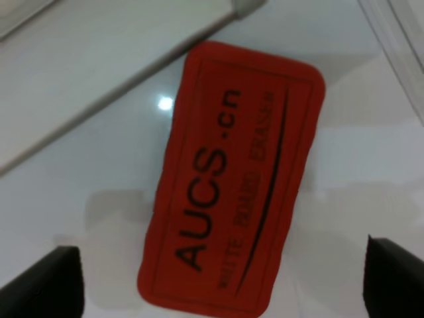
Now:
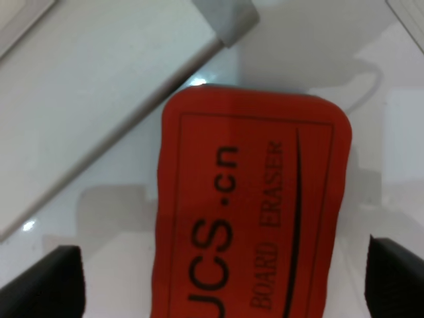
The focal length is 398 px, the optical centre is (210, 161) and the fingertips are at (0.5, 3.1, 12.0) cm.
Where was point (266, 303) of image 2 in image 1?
[245, 221]
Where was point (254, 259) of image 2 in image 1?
[240, 184]
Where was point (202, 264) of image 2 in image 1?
[199, 185]
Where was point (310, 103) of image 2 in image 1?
[297, 62]
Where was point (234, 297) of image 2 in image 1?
[221, 215]
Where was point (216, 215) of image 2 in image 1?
[216, 145]
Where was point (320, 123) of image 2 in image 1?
[302, 80]
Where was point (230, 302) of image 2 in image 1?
[217, 218]
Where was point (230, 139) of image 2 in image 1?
[236, 85]
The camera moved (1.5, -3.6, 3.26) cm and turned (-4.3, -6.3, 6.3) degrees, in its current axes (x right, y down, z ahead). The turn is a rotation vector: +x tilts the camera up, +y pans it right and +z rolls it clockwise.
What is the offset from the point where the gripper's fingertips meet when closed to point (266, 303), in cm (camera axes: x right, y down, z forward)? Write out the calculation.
In image 1: (245, 221)
Lens distortion: small
Corrected for the turn = (245, 221) rotated by (4.3, 6.3, -6.3) degrees = (294, 185)
Shift in y = 185 - 303 = -118 px
Pixels from centre = 185 - 161 = 24 px
Depth = (focal length * move down - pixels from centre * move ahead) / shift = (398 * (-3.6) - 24 * 3.26) / (-118) = (-1432.8 - 78.24) / (-118) = -1511.04 / (-118) = 12.8 cm
Right of the camera = (x - centre x) * depth / focal length = (266 - 210) * 12.8 / 398 = 1.8 cm
Down from the camera = (y - centre y) * depth / focal length = (303 - 161) * 12.8 / 398 = 4.6 cm
Offset = (right, down, depth) - fingertips = (1.8, 4.6, 12.8) - (0.5, 3.1, 12.0) = (1.3, 1.5, 0.8) cm
If I closed now, would that point be between the fingertips? maybe
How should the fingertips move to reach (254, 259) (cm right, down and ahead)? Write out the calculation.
In image 1: (240, 184)
Lens distortion: small
Corrected for the turn = (240, 184) rotated by (4.3, 6.3, -6.3) degrees = (285, 148)
Shift in y = 148 - 259 = -111 px
Pixels from centre = 148 - 161 = -13 px
Depth = (focal length * move down - pixels from centre * move ahead) / shift = (398 * (-3.6) - (-13) * 3.26) / (-111) = (-1432.8 - (-42.38)) / (-111) = -1390.42 / (-111) = 12.5 cm
Right of the camera = (x - centre x) * depth / focal length = (254 - 210) * 12.5 / 398 = 1.4 cm
Down from the camera = (y - centre y) * depth / focal length = (259 - 161) * 12.5 / 398 = 3.1 cm
Offset = (right, down, depth) - fingertips = (1.4, 3.1, 12.5) - (0.5, 3.1, 12.0) = (0.9, 0.0, 0.5) cm
If I closed now, would that point be between the fingertips? yes
